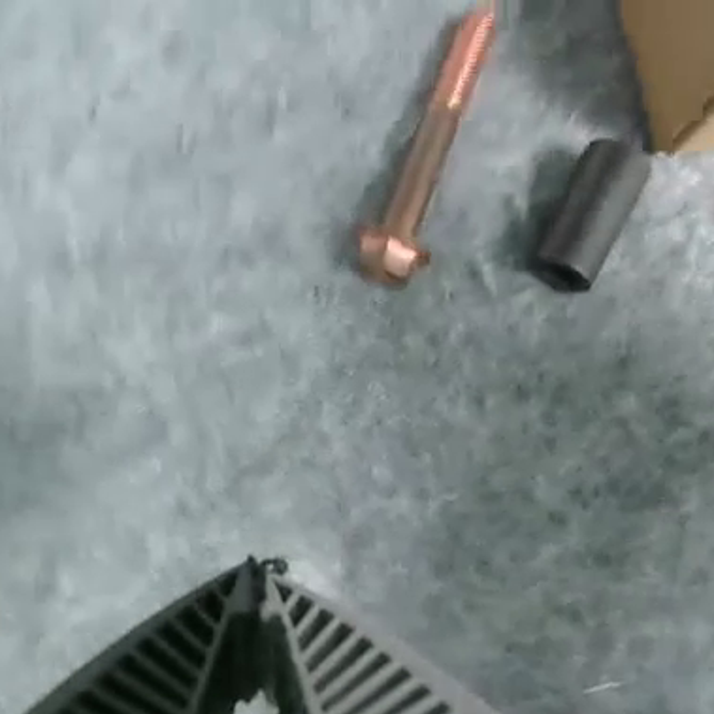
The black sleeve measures 1.5 centimetres across.
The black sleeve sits 20.5 centimetres from the camera.
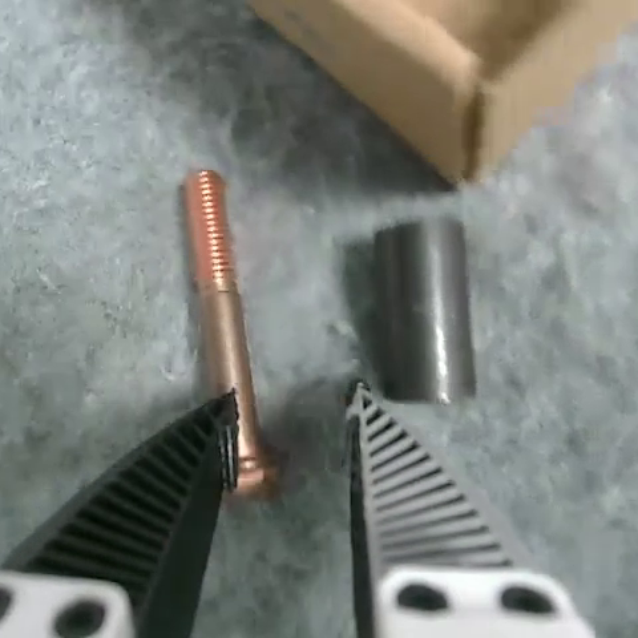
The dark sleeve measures 2.2 centimetres across.
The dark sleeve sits 11.7 centimetres from the camera.
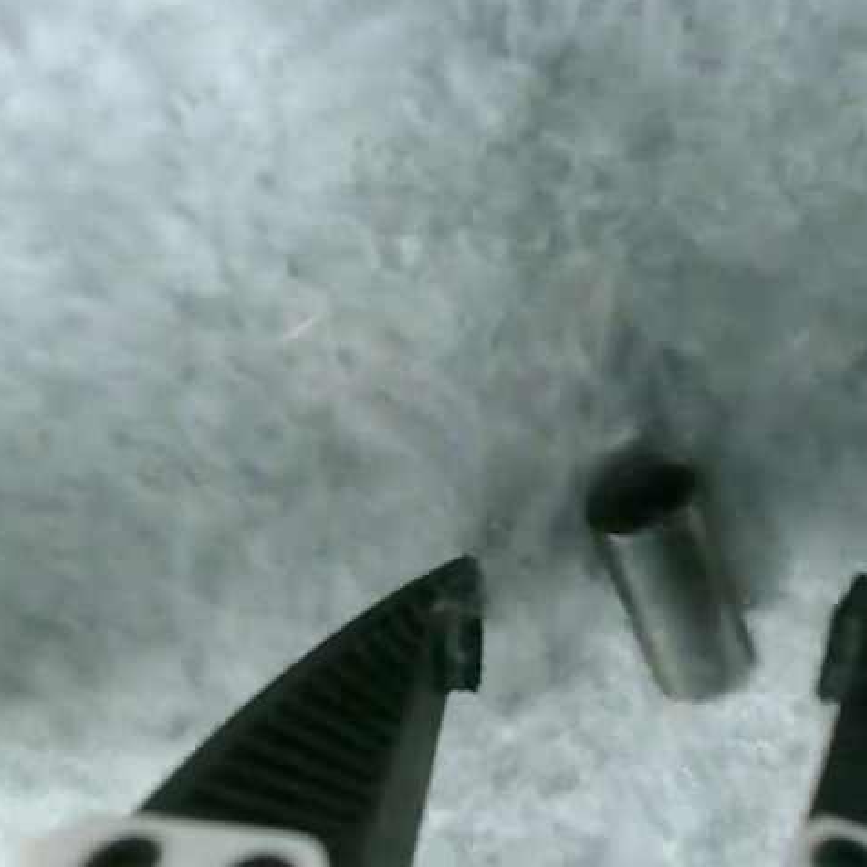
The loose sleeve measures 2.0 centimetres across.
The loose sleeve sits 13.1 centimetres from the camera.
